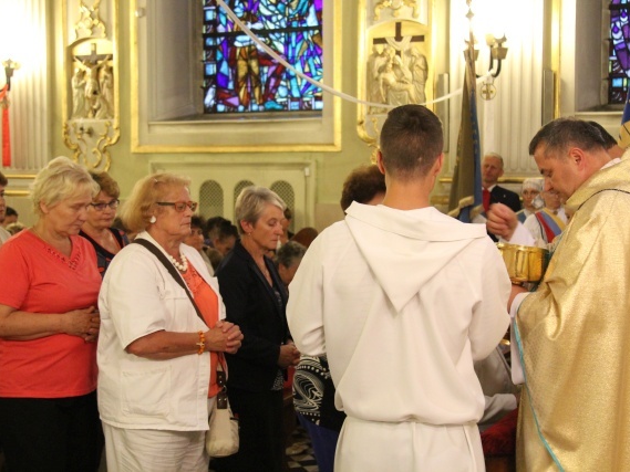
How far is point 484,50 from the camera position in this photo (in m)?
8.78

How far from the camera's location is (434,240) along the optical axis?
247cm

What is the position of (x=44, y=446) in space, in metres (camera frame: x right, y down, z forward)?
(-1.07, 0.83, 3.72)

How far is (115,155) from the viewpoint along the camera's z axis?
1060cm

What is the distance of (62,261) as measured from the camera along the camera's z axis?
384 cm

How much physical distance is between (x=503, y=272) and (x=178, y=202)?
160 cm

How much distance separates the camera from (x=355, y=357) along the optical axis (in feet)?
8.32

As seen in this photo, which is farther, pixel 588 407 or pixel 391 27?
pixel 391 27

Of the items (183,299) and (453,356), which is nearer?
(453,356)

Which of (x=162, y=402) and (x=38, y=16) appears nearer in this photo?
(x=162, y=402)

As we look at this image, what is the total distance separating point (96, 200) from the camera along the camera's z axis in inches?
179

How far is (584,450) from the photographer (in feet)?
9.65

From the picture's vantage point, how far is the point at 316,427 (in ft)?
10.8

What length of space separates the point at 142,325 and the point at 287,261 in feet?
5.31

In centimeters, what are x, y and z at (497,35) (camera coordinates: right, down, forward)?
(165, -181, 854)

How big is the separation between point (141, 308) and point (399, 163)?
1339 mm

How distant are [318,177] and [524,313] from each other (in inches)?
269

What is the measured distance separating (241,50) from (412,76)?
2.46 m

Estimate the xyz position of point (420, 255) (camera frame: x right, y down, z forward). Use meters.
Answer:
(0.27, 0.05, 2.46)

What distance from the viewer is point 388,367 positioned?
2.51 meters

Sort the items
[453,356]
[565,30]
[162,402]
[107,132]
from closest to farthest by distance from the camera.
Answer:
[453,356] < [162,402] < [565,30] < [107,132]

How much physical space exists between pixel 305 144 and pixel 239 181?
869 millimetres

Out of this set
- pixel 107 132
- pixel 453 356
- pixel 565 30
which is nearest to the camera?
pixel 453 356
